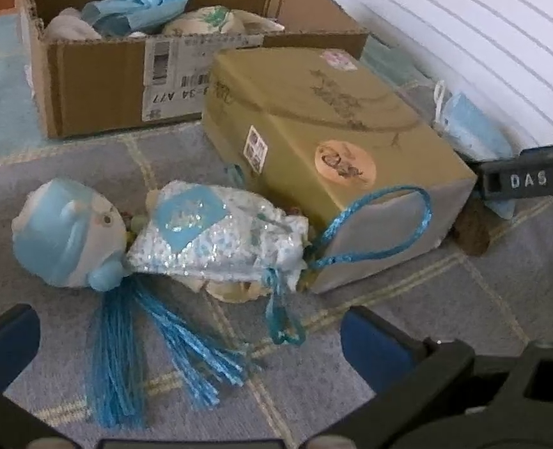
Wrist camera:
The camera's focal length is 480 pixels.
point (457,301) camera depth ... 25 cm
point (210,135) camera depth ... 28 cm
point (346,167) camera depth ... 21 cm
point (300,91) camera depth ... 24 cm
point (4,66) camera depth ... 30 cm
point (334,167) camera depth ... 21 cm
